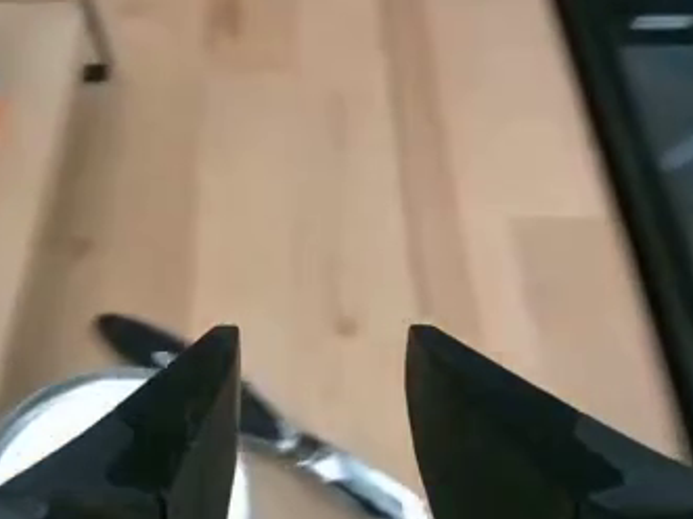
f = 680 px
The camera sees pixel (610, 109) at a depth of 34.7cm.
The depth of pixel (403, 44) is 36.3cm.
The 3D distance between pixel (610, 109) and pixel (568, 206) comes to 6.0cm.
